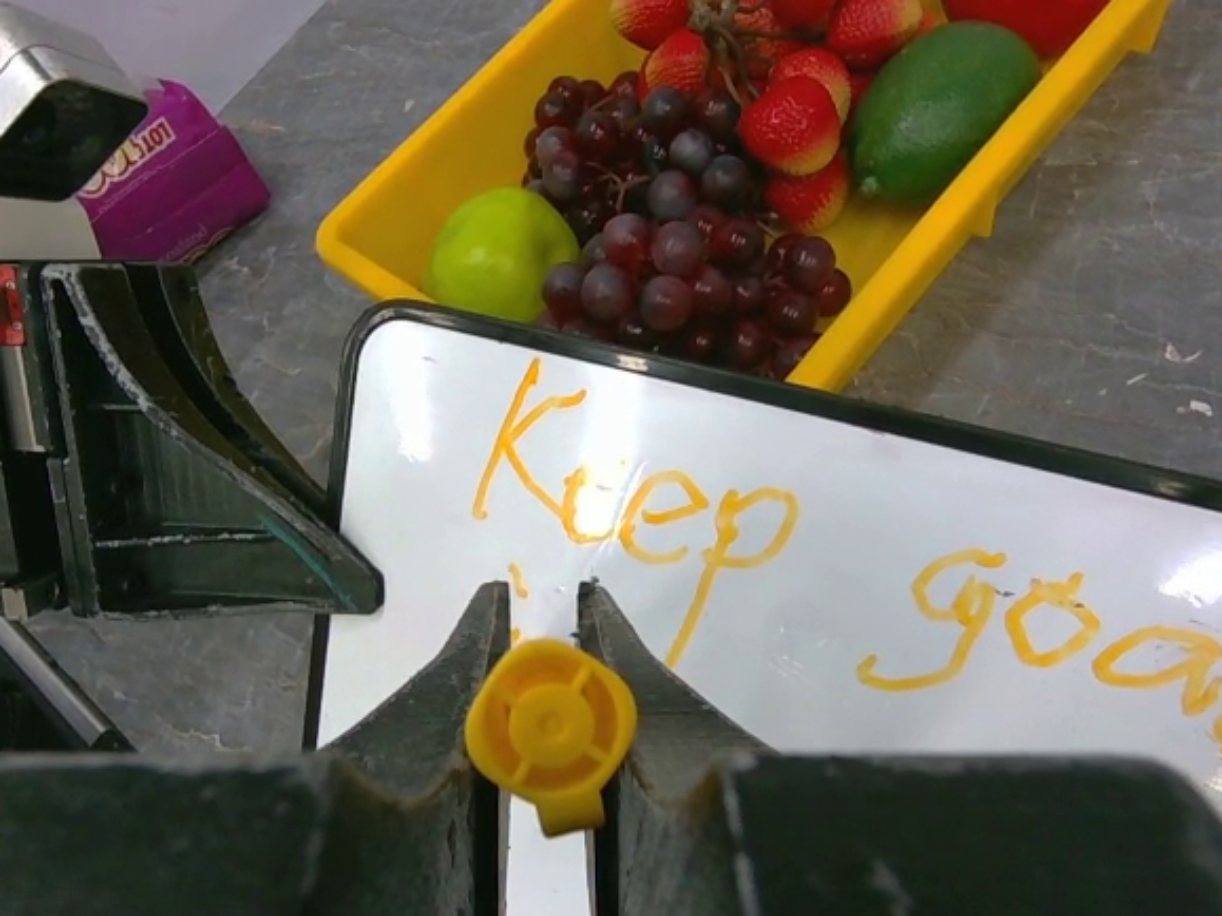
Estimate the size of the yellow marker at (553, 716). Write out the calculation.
Physical size ≈ 1.5 cm
Edge pixels: (525, 798), (577, 649)
Size in pixels = sqrt((577 - 525)^2 + (798 - 649)^2) = 158 px
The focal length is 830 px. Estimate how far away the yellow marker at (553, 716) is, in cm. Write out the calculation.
Distance = focal length * physical size / size in pixels = 830 * 1.5 / 158 = 7.9 cm
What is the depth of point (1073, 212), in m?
0.356
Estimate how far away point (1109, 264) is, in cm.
34.1
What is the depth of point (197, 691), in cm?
37.4
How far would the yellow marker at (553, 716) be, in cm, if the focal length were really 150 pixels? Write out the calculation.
Distance = focal length * physical size / size in pixels = 150 * 1.5 / 158 = 1.4 cm
